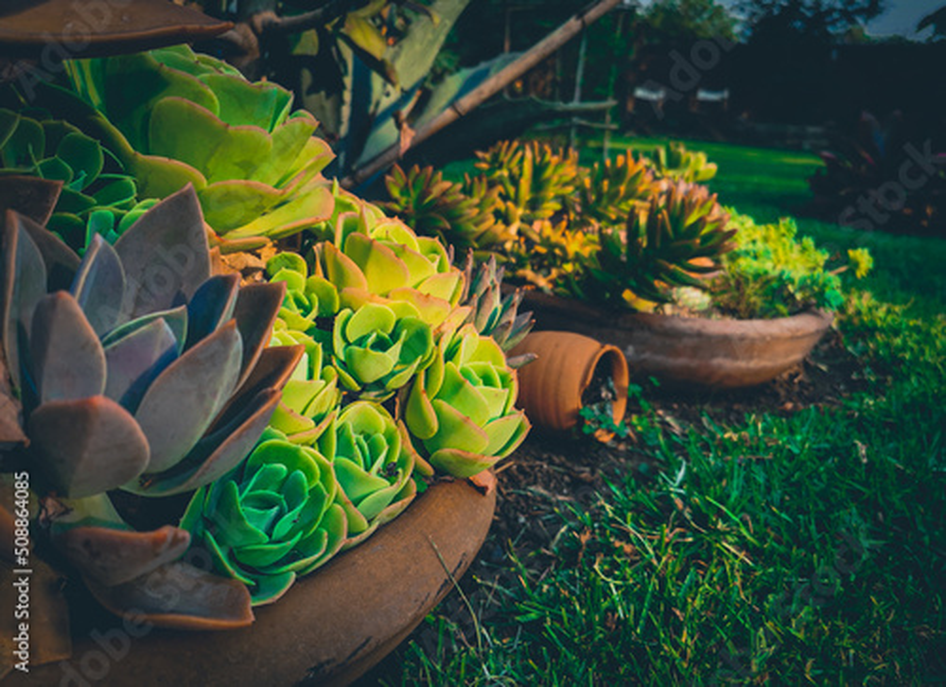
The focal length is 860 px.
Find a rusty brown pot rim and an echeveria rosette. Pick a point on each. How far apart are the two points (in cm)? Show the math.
Rusty brown pot rim: pixel (682, 320), depth ≈ 96.9 cm
Echeveria rosette: pixel (210, 140), depth ≈ 56.0 cm
Difference in the image plane ≈ 42.0 cm
Depth difference = 96.9 − 56.0 = 40.9 cm
Distance = √(difference in the image plane² + depth difference²) = √(42.0² + 40.9²) = 58.6 cm
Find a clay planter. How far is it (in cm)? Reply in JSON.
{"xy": [689, 341], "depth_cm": 96.8}
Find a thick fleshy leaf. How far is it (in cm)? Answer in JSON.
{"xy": [180, 598], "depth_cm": 48.5}
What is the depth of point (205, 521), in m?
0.518
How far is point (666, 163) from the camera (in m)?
1.338
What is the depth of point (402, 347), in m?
0.603
